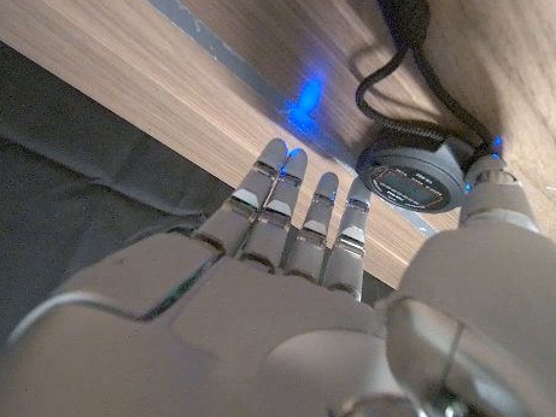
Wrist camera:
### Pixel (321,151) is how far from the camera?
19cm.

### How far back from the lens is pixel (385,219)?
23cm.

### distance from camera to pixel (394,121)?
12cm.

### Which is closer: pixel (139,129), pixel (530,150)?
Pixel (530,150).

### How far back from the lens is pixel (18,176)?
33cm.

### What is the true 3D distance from pixel (139,129) to pixel (321,151)?
28cm.

### Checking: how far is pixel (485,135) from my camera right now?
10cm.

